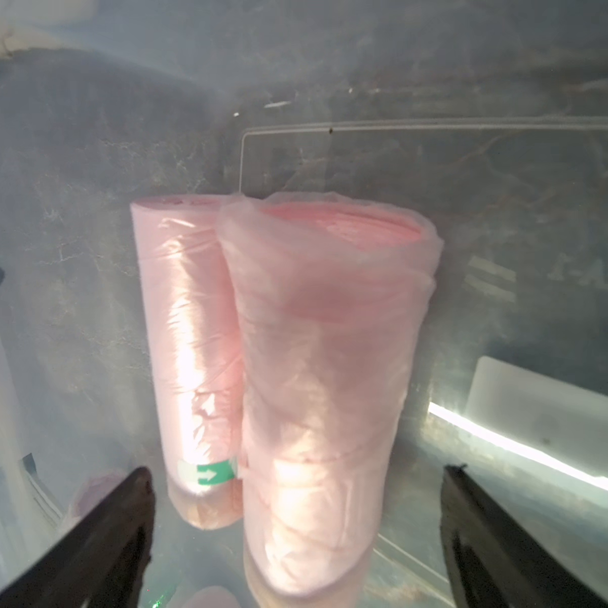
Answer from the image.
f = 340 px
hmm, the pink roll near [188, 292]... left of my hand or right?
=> left
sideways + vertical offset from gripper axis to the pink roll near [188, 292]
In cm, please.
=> left 3.2 centimetres, up 4.3 centimetres
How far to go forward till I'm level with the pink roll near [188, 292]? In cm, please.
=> 3.0 centimetres
